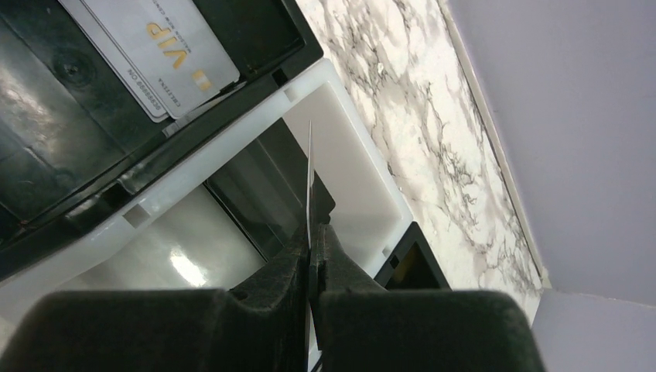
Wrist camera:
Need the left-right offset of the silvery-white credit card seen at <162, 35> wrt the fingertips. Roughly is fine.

left 9 cm

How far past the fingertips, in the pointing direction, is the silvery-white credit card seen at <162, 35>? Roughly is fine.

approx. 11 cm

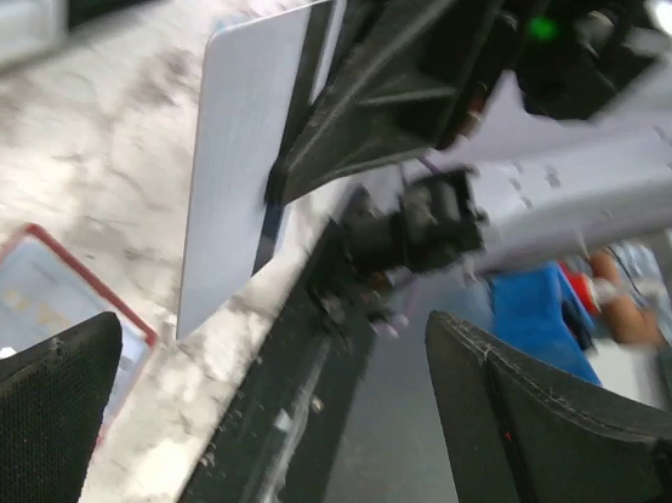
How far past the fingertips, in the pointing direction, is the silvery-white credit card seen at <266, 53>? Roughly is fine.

approx. 2 cm

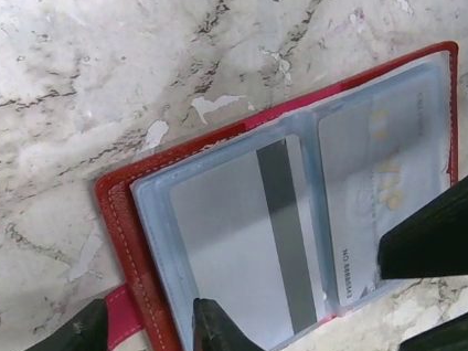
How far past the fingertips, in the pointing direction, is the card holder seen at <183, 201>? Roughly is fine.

approx. 4 cm

